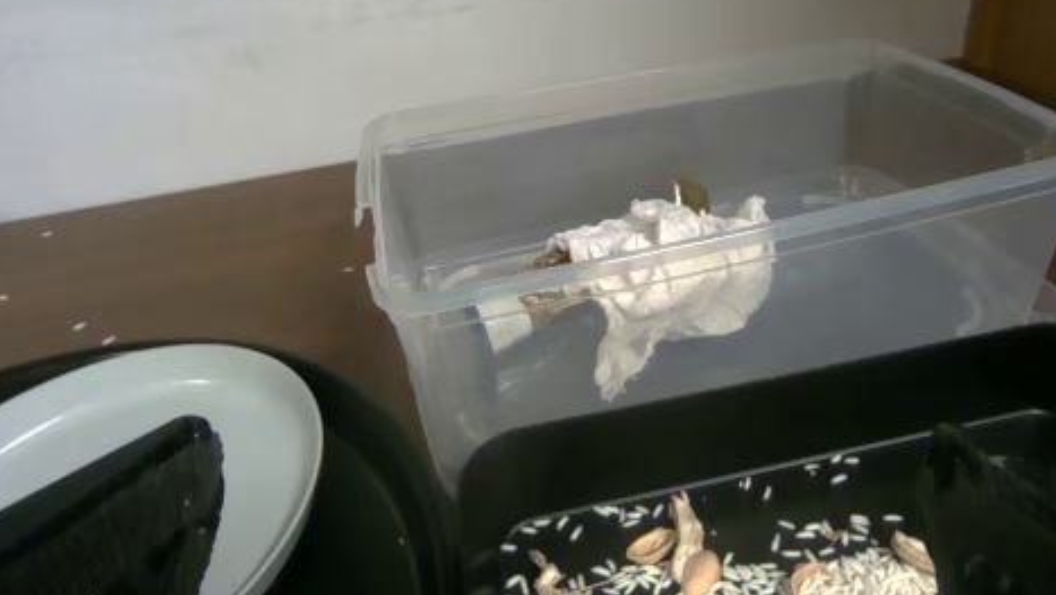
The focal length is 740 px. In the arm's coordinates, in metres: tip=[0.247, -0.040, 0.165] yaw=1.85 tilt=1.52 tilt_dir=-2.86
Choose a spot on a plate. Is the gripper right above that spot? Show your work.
Plate: pixel (107, 403)
Going straight down, the gripper lands: below the picture
Error right in the picture ≈ -0.240 m
Error up in the picture ≈ 0.195 m
Picture right, in the arm's axes = (cos(yaw), sin(yaw)) = (cos(1.85), sin(1.85)) = (-0.276, 0.961)
Picture up, in the arm's axes = (-sin(yaw), cos(yaw)) = (-0.961, -0.276)
Move = error right × picture right + error up × picture up = -0.240 × (-0.276, 0.961) + 0.195 × (-0.961, -0.276) = (-0.121, -0.284) m
New position = tip + move = (0.247, -0.040) + (-0.121, -0.284) = (0.126, -0.324) m
Distance to move = √((-0.121)² + (-0.284)²) = 0.309 m
Lined up (within 0.02 m)? 0.309 ≥ 0.02, so no
